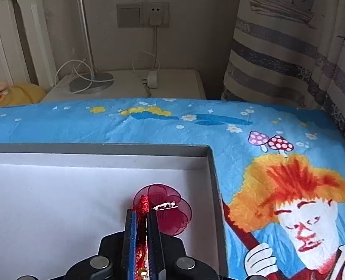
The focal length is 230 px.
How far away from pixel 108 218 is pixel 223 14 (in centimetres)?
76.5

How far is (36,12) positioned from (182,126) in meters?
0.71

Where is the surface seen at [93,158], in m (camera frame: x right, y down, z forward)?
(-0.080, 0.018, 0.229)

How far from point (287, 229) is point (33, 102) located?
0.79 metres

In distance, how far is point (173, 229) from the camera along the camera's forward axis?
0.538ft

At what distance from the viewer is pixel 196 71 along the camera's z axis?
83.0 centimetres

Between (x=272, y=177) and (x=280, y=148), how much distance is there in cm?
5.8

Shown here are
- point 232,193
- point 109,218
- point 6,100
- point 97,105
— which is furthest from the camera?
point 6,100

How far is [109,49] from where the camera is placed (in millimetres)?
782

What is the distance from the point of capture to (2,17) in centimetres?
61.2

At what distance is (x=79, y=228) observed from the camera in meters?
0.18

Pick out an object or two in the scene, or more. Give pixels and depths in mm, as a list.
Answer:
- red gauze flower clip (170,208): 173 mm

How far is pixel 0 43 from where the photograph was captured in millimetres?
678

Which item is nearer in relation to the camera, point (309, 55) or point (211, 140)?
point (211, 140)

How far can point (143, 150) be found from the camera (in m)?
0.23

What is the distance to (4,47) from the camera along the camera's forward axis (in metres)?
0.69

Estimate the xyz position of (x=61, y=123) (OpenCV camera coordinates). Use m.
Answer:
(-0.152, -0.025, 0.295)

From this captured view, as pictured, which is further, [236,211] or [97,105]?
[97,105]
